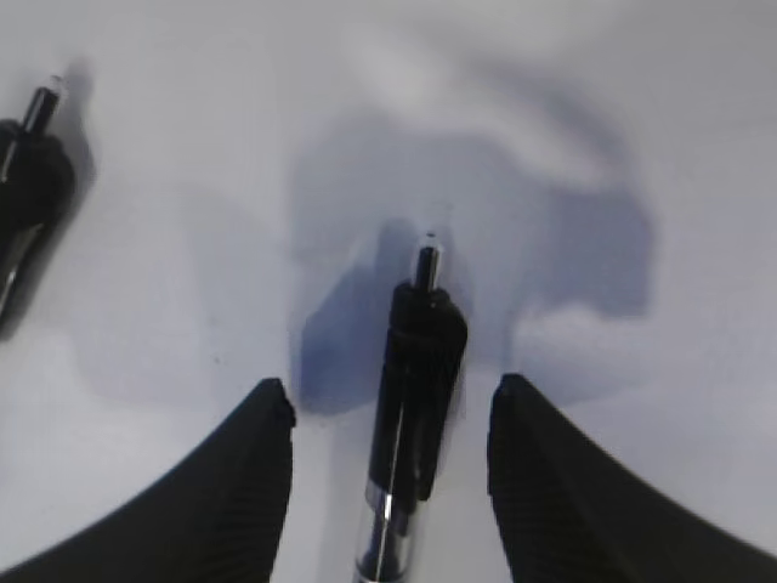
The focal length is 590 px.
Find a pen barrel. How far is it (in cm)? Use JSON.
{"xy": [413, 402], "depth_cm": 12.1}
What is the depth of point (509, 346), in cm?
12.6
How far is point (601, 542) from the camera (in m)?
0.066
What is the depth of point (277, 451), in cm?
10.4
